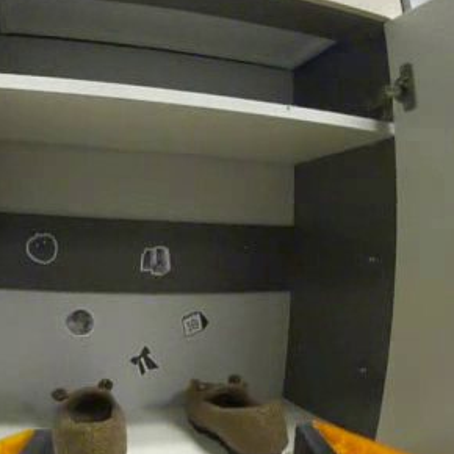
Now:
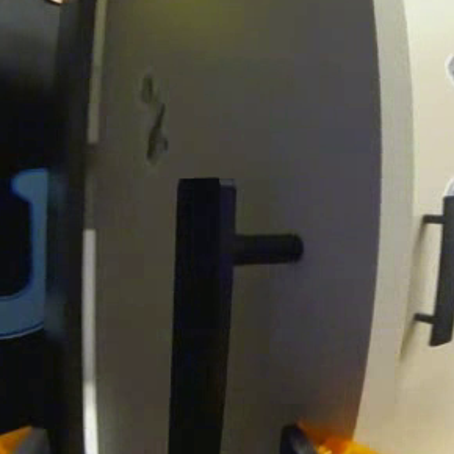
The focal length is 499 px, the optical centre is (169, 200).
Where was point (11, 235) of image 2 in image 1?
out of view
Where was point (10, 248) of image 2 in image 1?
out of view
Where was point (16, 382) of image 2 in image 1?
out of view
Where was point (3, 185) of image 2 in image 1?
out of view
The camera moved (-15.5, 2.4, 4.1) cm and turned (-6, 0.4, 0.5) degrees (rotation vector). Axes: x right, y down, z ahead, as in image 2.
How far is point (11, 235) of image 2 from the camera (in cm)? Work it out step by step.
Match in image 1: out of view, so can't triangulate
Depth by eye ~ 76.3 cm
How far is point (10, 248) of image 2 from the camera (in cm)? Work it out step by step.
Match in image 1: out of view, so can't triangulate
Depth by eye ~ 76.2 cm
